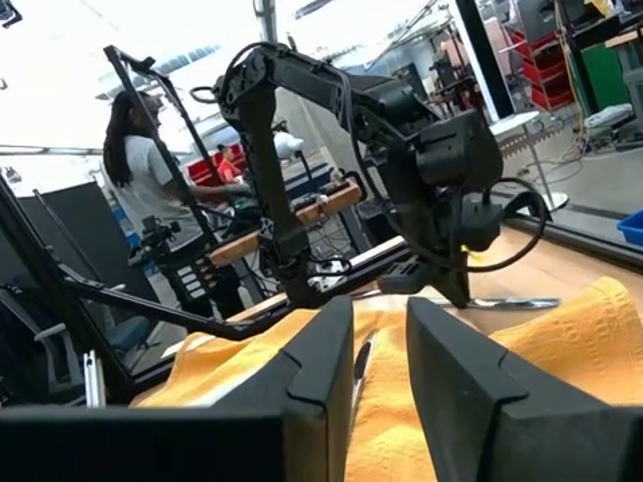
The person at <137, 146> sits 2.31m from the camera.
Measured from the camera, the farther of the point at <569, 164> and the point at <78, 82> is the point at <78, 82>.
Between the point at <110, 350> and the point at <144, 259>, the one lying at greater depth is the point at <144, 259>.
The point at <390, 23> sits 5.28m from the camera.
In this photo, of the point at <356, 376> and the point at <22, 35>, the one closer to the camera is the point at <356, 376>.
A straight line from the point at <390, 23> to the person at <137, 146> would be 4.10m long.
